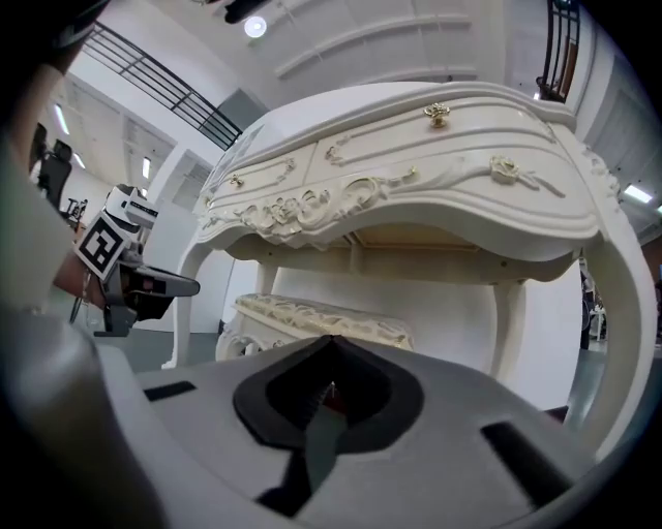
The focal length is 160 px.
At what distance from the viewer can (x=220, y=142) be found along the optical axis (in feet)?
8.04

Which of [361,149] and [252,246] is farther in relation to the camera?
[252,246]

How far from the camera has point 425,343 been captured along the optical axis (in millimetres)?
413

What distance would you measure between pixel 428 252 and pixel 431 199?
1.101 ft

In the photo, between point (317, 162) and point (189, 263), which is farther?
point (189, 263)

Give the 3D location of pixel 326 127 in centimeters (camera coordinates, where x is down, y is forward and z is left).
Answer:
(-24.0, 23.1, 1.3)

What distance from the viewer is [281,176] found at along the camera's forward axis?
0.26 metres

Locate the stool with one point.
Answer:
(309, 316)

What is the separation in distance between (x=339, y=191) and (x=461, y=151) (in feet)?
0.45

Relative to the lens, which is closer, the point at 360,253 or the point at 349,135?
the point at 349,135

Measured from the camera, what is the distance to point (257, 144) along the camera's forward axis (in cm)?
106.2

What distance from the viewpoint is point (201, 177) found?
2.65 m

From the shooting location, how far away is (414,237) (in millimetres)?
354

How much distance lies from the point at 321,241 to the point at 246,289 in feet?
2.89

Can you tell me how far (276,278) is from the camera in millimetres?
752

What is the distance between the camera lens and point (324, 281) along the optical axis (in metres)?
0.63

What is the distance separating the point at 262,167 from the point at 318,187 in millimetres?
212

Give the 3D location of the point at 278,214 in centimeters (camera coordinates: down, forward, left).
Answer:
(-6.5, 20.9, 7.8)
